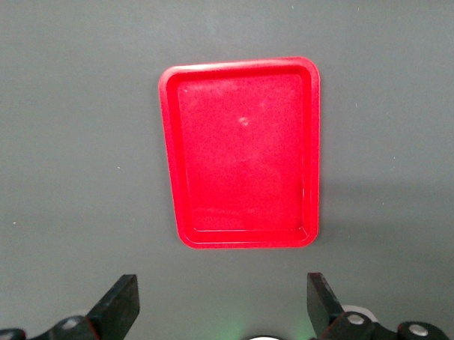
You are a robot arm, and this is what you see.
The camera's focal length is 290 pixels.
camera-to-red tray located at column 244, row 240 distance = 557 millimetres.
